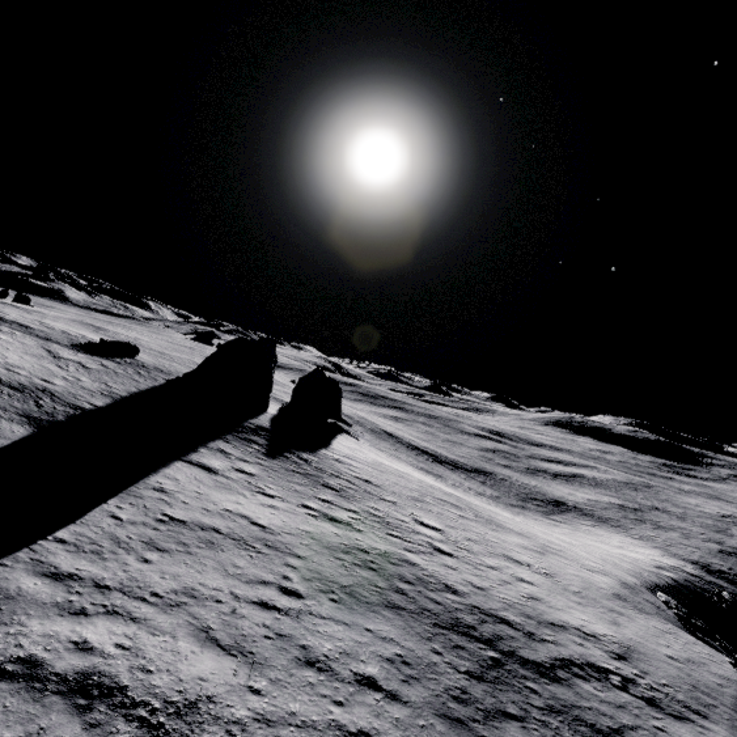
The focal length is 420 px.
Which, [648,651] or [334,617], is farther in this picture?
[648,651]

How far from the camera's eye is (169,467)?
17.9m

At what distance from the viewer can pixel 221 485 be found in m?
17.9

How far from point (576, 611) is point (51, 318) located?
55921 millimetres

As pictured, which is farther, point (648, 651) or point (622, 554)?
point (622, 554)

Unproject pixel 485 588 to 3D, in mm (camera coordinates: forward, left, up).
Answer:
(15963, -4514, -8647)

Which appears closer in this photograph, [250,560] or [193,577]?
[193,577]

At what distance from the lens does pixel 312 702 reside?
8.25 m

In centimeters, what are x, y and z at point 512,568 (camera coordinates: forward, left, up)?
(1923, -670, -947)

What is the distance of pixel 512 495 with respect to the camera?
227 ft

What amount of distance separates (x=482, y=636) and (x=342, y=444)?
26.3m

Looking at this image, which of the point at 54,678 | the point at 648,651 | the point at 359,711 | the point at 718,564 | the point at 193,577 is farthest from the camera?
the point at 718,564

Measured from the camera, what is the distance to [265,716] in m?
7.58

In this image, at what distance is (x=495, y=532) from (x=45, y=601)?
22859 millimetres

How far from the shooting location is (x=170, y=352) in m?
52.2

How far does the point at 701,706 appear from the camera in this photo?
12.8m

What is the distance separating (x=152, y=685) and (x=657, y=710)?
45.1 ft

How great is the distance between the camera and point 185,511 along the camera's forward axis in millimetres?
14517

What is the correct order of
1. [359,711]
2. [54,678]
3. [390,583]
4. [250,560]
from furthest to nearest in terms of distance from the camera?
[390,583] > [250,560] > [359,711] > [54,678]

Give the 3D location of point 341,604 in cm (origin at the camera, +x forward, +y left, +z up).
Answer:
(1196, 82, -699)

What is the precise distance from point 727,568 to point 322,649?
72.3m

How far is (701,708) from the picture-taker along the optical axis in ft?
41.5

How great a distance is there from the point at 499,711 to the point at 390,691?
281cm
